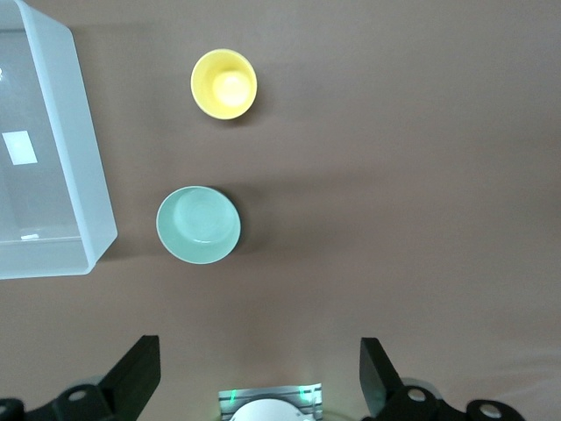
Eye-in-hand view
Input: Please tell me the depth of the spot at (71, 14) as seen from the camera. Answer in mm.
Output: Estimated at 436 mm.
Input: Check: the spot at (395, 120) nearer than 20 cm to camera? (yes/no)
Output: no
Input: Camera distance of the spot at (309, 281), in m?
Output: Around 0.585 m.
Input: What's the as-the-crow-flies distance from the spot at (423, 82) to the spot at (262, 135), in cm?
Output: 24.1 cm
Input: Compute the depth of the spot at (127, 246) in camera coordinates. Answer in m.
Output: It's about 0.552 m away.
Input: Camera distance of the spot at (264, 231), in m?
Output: 0.552 m, roughly.
